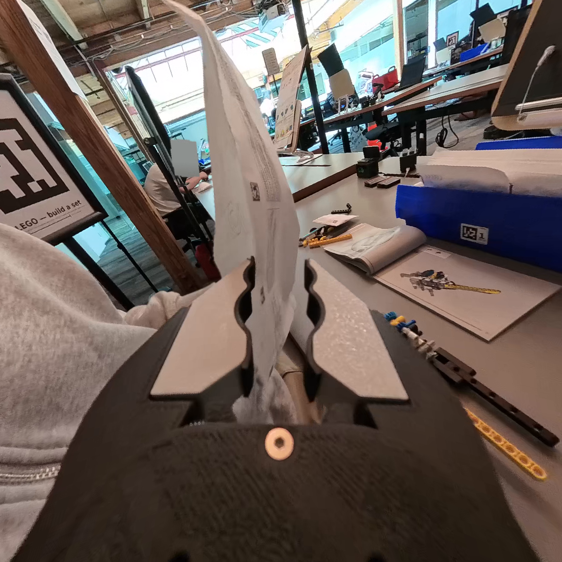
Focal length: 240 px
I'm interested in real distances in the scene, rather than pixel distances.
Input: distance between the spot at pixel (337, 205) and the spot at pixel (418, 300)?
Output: 486mm
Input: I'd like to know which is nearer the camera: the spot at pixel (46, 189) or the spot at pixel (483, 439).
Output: the spot at pixel (483, 439)
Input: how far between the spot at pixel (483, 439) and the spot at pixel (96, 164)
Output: 2138mm
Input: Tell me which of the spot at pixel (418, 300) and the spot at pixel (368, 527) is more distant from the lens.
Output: the spot at pixel (418, 300)
